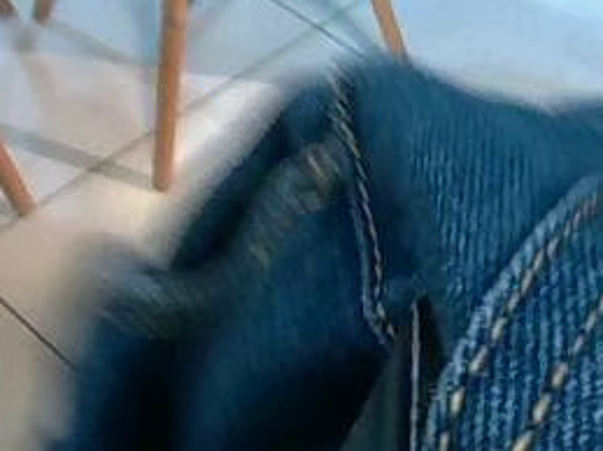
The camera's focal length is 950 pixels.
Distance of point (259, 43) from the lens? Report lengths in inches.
about 50.3 in
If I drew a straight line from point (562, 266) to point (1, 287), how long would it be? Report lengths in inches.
about 40.2 in
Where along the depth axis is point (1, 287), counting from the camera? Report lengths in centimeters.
about 106.0 cm
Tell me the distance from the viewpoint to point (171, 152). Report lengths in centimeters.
about 110.0 cm
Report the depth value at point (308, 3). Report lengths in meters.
about 1.332 m
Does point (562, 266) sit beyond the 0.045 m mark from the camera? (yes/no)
yes
